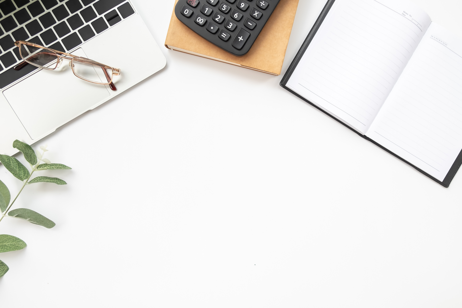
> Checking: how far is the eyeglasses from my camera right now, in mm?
413 mm
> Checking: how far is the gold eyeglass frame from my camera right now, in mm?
407 mm
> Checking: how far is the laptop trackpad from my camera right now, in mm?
413 mm
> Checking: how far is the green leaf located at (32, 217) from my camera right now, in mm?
414 mm
